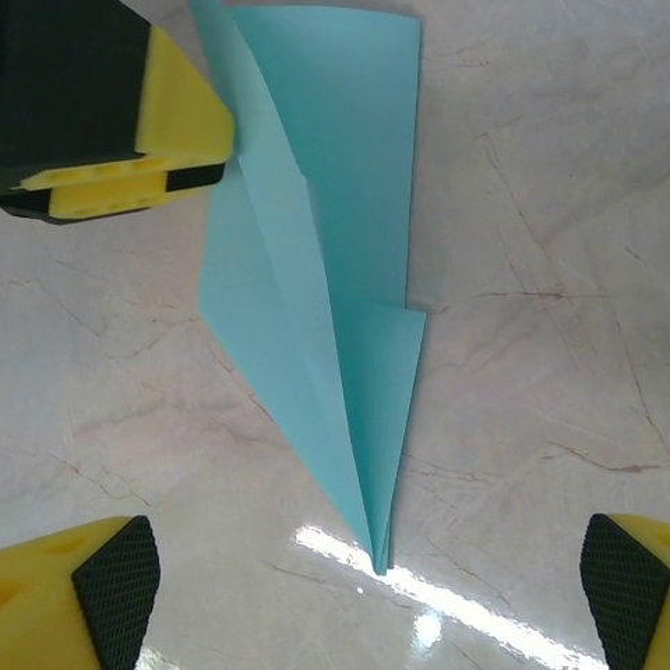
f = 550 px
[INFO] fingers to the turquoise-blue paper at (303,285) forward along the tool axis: 12.3 cm
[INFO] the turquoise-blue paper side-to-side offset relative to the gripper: Left by 2.3 cm
